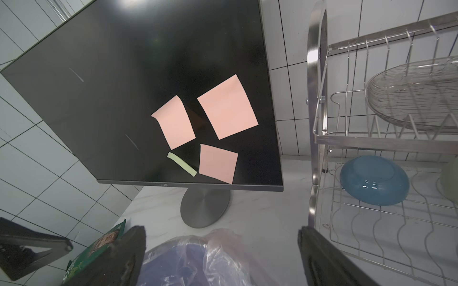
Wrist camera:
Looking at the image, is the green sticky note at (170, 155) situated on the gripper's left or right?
Left for the green sticky note at (170, 155).
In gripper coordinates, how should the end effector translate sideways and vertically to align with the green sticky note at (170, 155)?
Move 12.2 centimetres left and 9.9 centimetres down.
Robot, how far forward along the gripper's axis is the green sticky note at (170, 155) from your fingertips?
25.2 centimetres or so.
